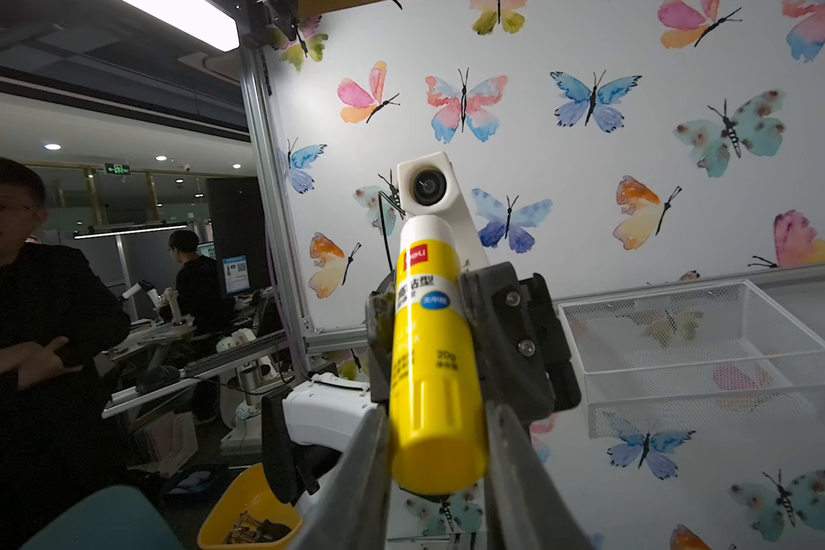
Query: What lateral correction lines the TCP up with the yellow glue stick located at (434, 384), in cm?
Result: Right: 0.1 cm.
